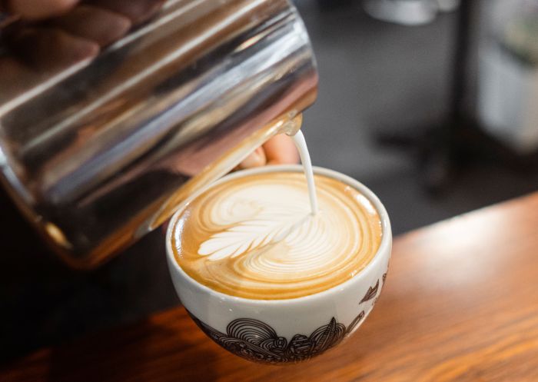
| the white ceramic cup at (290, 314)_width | 88 millimeters |
